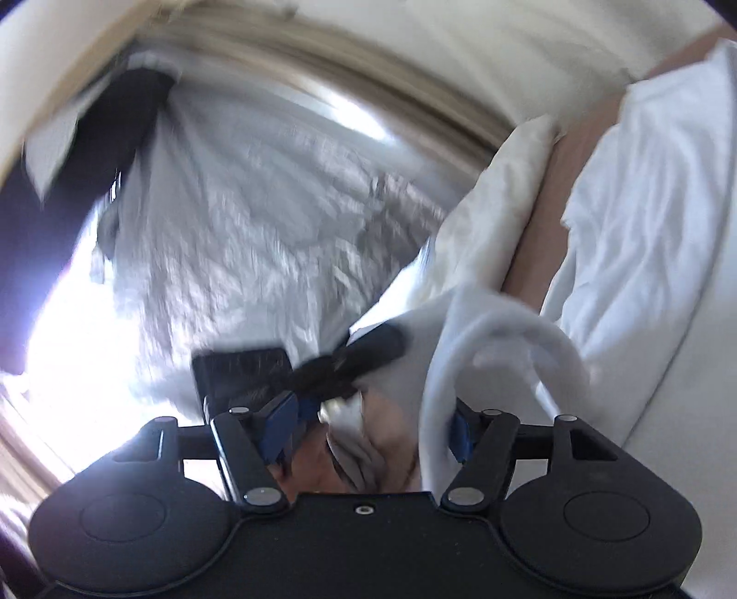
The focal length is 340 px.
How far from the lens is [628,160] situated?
229mm

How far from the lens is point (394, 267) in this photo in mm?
1147

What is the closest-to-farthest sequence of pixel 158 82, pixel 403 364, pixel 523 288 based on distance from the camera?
pixel 403 364 < pixel 523 288 < pixel 158 82

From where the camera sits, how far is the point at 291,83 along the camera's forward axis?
1.039 m

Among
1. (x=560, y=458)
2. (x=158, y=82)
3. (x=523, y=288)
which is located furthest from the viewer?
(x=158, y=82)

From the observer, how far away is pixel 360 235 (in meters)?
1.135

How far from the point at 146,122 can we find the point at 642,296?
5.390 feet

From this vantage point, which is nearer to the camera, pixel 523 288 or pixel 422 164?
pixel 523 288

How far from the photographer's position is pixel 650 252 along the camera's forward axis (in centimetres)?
17.5

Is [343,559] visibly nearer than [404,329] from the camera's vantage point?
Yes

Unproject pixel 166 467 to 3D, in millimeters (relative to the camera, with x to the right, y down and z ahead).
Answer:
(-42, 32, 61)

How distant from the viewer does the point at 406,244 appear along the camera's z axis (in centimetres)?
118.2

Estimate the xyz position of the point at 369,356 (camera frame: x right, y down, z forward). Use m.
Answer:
(0.003, 0.017, 0.166)

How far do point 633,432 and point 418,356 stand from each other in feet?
0.423

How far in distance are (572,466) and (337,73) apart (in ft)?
4.413

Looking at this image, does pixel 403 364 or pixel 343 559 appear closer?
pixel 343 559

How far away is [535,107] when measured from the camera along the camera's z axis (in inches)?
24.03

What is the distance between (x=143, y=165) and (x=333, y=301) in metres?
0.972

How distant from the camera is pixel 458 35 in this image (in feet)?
1.853

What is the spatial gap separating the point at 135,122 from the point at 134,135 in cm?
5.8

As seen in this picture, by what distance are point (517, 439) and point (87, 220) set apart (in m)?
1.517

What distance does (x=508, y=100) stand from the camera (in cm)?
64.9

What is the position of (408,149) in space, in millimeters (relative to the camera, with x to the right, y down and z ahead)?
(162, -610, 1118)
